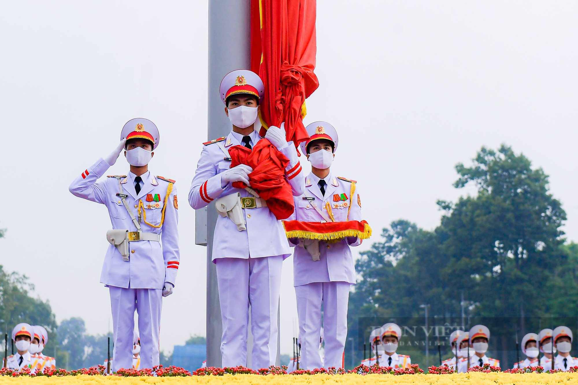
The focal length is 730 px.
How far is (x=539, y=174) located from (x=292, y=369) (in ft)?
121

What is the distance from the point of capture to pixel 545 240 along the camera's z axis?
3850cm

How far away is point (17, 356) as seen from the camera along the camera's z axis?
12109mm

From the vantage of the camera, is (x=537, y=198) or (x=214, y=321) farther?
(x=537, y=198)

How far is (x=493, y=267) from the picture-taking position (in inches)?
1538

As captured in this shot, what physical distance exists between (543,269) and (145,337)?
35.5 metres

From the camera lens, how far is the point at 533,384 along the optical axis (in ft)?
12.1

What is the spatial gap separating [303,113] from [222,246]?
1.93 metres

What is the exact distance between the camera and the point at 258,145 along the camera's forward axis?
506cm

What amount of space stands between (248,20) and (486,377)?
433cm

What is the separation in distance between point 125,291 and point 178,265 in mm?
459

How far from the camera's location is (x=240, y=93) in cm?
520

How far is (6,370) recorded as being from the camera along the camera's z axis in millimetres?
4660

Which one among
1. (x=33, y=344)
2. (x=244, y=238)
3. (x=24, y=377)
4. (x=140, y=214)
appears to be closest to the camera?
(x=24, y=377)

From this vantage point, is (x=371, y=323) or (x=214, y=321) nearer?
(x=214, y=321)

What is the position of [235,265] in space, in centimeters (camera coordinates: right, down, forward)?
(-36, 49, 493)

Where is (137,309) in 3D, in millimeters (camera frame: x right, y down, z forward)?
(-1182, 918, 5734)

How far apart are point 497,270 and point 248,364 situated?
3496cm

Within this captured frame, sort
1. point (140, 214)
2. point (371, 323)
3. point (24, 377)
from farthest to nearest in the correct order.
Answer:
point (371, 323) > point (140, 214) > point (24, 377)

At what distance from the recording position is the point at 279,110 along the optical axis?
6.17 meters

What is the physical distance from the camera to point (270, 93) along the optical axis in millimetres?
6375

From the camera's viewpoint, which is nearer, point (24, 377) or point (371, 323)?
point (24, 377)

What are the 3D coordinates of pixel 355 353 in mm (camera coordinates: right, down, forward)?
(5362, 13083, 59469)
